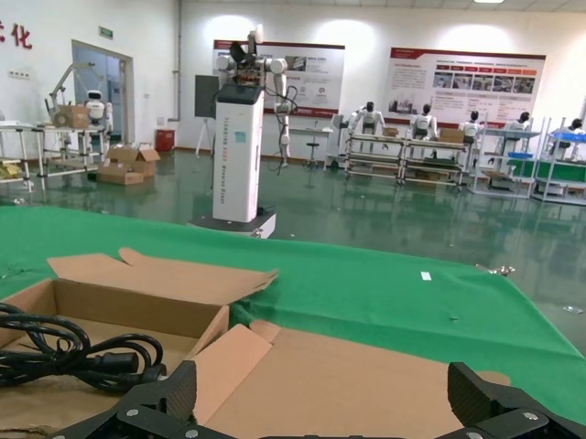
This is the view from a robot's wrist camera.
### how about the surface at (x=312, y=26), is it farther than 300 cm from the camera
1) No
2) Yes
2

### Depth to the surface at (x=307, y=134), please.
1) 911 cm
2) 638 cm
2

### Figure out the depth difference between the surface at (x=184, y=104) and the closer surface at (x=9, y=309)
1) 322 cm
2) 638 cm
2

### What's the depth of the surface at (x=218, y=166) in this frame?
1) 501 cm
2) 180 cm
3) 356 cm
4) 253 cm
4

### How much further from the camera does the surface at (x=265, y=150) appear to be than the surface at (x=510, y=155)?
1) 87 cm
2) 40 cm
1

